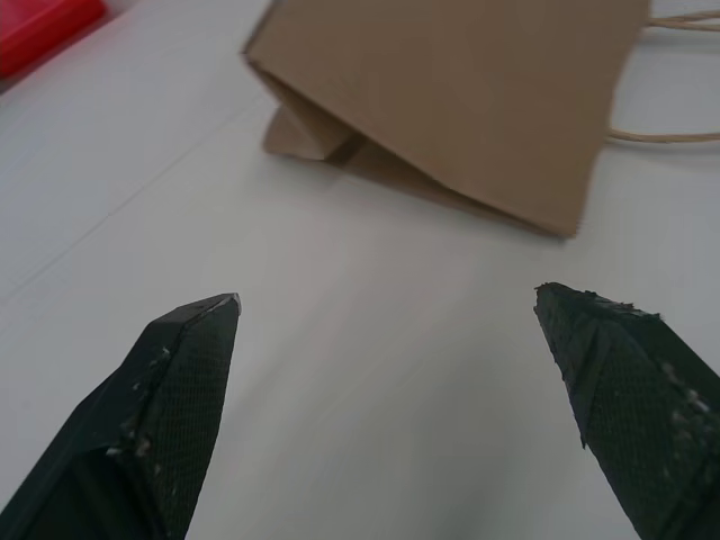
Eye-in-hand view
Operator: the depth at the spot at [209, 330]?
Robot: 3 inches.
Operator: How far does the spot at [59, 240] lie from the point of view of this shot?
Robot: 11 inches.
Operator: Determine the distance from the spot at [59, 240] to the spot at [290, 99].
Robot: 8 inches.
Operator: Is the spot at [290, 99] at less than 4 inches from the camera?
Robot: No.
Operator: Give me the range from the camera to the spot at [222, 342].
Robot: 4 inches.
